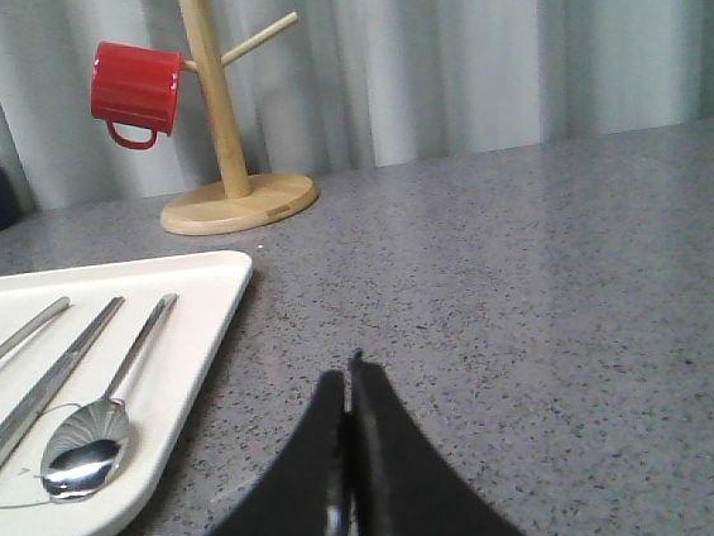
Q: How far off is the point at [10, 331] from whoever took this picture, in millimetres? Tell me briefly.
A: That's 404 mm.
Q: From the camera, how far is the spoon @ [94, 443], in millimetres? Tell me briefly.
A: I'd say 270 mm.
Q: Can you estimate how far the chopsticks @ [36, 402] is from the spoon @ [94, 443], in millimetres? Tell me briefly.
A: Around 68 mm.
Q: Give me the depth of the point at [27, 465]. [millimetres] Tell me briefly.
A: I'd estimate 278 mm.
Q: Along the viewing direction, how far away is the chopsticks @ [36, 402], in millimetres? Tell me briefly.
A: Depth: 316 mm.
Q: Which is the more faraway one, the point at [41, 396] or the point at [612, 261]? Tell me briefly.
A: It's the point at [612, 261].
Q: How much distance separates the camera from the point at [153, 371], in millimetres? Tell me briefly.
A: About 336 mm from the camera.
